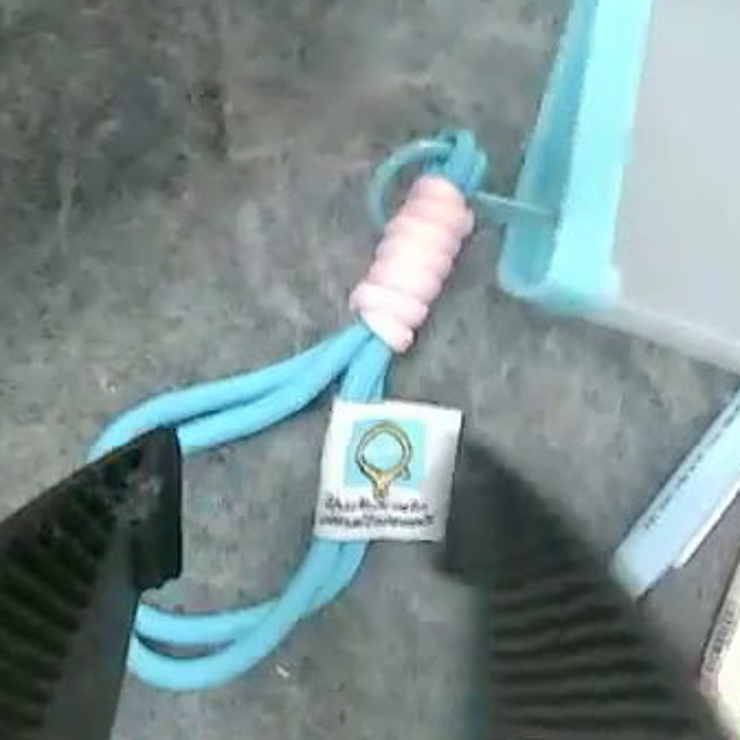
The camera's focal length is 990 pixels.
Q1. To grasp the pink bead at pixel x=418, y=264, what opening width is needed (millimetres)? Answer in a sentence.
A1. My estimate is 15 mm.

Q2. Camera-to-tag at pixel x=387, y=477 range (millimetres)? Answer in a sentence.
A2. That's 208 mm.

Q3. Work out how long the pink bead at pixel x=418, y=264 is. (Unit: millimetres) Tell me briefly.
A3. close to 35 mm

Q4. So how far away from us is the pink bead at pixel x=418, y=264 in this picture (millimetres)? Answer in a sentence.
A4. I'd say 207 mm.

